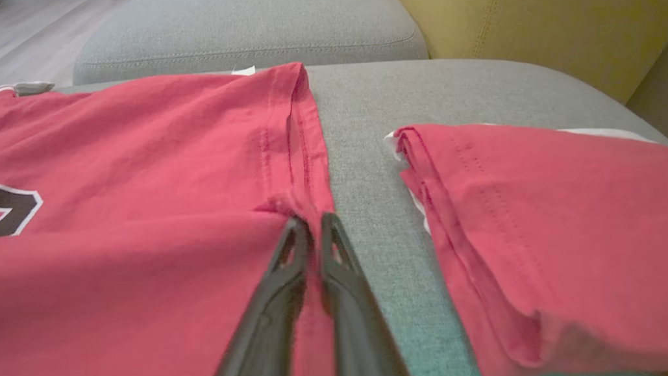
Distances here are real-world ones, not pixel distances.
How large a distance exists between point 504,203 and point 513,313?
0.134 ft

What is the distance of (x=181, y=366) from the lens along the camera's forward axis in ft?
0.351

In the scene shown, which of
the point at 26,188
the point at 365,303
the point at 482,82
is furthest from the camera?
the point at 482,82

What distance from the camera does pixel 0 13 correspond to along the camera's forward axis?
1.806 m

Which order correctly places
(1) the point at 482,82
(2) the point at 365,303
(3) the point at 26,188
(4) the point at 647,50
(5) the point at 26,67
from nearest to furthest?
1. (2) the point at 365,303
2. (3) the point at 26,188
3. (1) the point at 482,82
4. (4) the point at 647,50
5. (5) the point at 26,67

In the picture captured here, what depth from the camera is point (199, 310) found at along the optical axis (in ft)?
0.372

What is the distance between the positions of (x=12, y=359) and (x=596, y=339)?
19.3 centimetres

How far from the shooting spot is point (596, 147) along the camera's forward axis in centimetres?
14.0

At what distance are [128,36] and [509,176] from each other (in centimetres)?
53.0

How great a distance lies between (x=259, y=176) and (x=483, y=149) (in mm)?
109

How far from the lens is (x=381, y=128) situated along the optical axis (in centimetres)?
22.3

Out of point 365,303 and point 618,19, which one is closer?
point 365,303

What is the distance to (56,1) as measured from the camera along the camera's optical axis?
1.935m

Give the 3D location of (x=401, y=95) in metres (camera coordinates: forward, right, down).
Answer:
(0.264, 0.054, -0.074)

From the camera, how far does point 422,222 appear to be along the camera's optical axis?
0.540 ft

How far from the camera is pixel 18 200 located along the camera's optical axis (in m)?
0.156

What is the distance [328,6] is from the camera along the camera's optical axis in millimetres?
496

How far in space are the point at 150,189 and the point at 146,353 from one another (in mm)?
88

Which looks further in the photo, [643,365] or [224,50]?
[224,50]

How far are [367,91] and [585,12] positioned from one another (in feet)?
1.119

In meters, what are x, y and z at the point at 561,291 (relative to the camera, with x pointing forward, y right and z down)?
(0.094, 0.065, 0.030)

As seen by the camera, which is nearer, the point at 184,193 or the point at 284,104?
the point at 184,193

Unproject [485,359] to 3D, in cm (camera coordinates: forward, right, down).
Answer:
(11.0, 5.2, 5.9)
